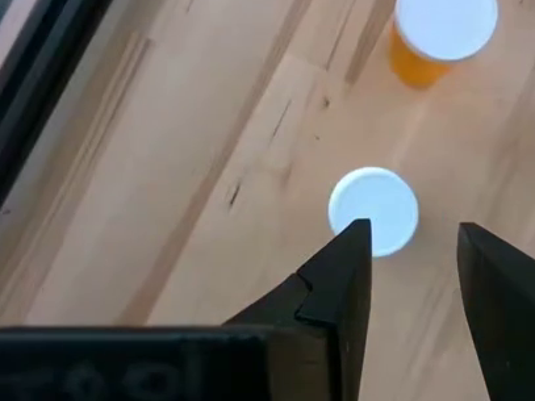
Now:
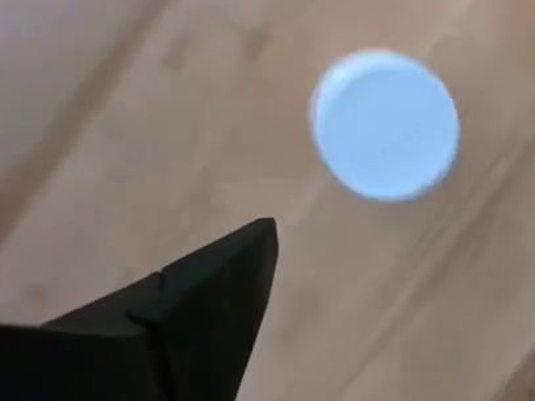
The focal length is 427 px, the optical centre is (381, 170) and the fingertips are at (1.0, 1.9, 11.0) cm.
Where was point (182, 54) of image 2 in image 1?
[238, 195]
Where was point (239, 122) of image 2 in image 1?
[281, 232]
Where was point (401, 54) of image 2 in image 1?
[377, 167]
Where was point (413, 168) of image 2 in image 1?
[394, 234]
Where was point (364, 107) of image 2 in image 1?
[356, 202]
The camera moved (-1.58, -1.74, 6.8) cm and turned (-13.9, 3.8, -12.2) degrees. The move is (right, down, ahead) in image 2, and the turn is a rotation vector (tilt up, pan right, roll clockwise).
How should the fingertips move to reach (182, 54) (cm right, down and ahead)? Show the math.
Same point in image 1: (238, 195)
Lens distortion: small
With the camera's turn undone = (238, 195) rotated by (13.9, -3.8, 12.2) degrees = (211, 55)
Disparity in x = 211 - 182 = 29 px
Pixels from centre = 211 - 381 = -170 px
Depth = (focal length × move right - pixels from centre × move ahead) / disparity = (427 × (-1.58) - (-170) × 6.8) / 29 = (-674.66 - (-1156)) / 29 = 481.34 / 29 = 16.6 cm
Right of the camera = (x - centre x) × depth / focal length = (182 - 381) × 16.6 / 427 = -7.7 cm
Down from the camera = (y - centre y) × depth / focal length = (54 - 170) × 16.6 / 427 = -4.5 cm
Offset = (right, down, depth) - fingertips = (-7.7, -4.5, 16.6) - (1.0, 1.9, 11.0) = (-8.7, -6.4, 5.6) cm
Is that point where the fingertips would close? no
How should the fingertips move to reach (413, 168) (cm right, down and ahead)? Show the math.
Same point in image 1: (394, 234)
Lens distortion: small
With the camera's turn undone = (394, 234) rotated by (13.9, -3.8, 12.2) degrees = (363, 129)
Disparity in x = 363 - 413 = -50 px
Pixels from centre = 363 - 381 = -18 px
Depth = (focal length × move right - pixels from centre × move ahead) / disparity = (427 × (-1.58) - (-18) × 6.8) / (-50) = (-674.66 - (-122.4)) / (-50) = -552.26 / (-50) = 11.0 cm
Right of the camera = (x - centre x) × depth / focal length = (413 - 381) × 11.0 / 427 = 0.8 cm
Down from the camera = (y - centre y) × depth / focal length = (168 - 170) × 11.0 / 427 = -0.1 cm
Offset = (right, down, depth) - fingertips = (0.8, -0.1, 11.0) - (1.0, 1.9, 11.0) = (-0.2, -2.0, 0.0) cm
Is that point where the fingertips would close? maybe
